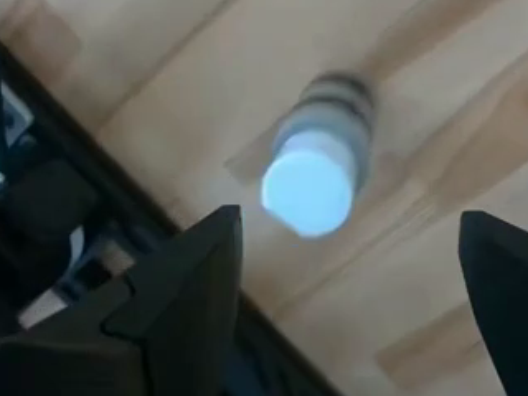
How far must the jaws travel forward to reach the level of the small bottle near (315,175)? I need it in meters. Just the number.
0.043
